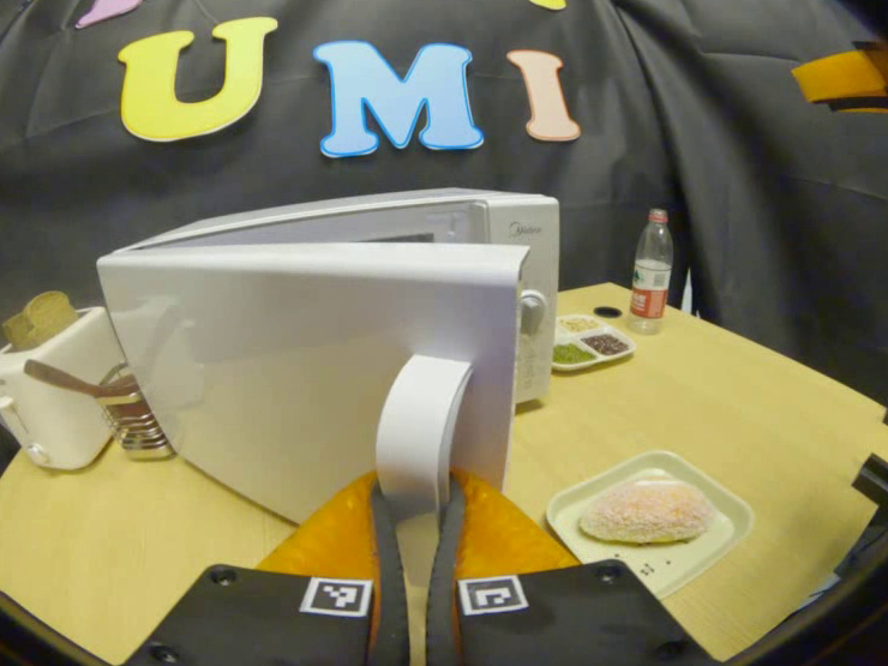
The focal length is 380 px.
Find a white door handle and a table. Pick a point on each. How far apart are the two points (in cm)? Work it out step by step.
White door handle: at (421, 425), depth ≈ 10.9 cm
Table: at (727, 395), depth ≈ 38.6 cm
Difference in the image plane ≈ 44.1 cm
Depth difference = 38.6 − 10.9 = 27.7 cm
Total distance = √(difference in the image plane² + depth difference²) = √(44.1² + 27.7²) = 52.1 cm
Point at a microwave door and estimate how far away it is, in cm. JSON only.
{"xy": [319, 359], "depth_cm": 15.2}
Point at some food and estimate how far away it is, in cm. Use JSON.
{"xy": [647, 511], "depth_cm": 22.8}
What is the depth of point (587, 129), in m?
0.892
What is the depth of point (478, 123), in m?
0.798
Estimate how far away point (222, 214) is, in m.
0.657
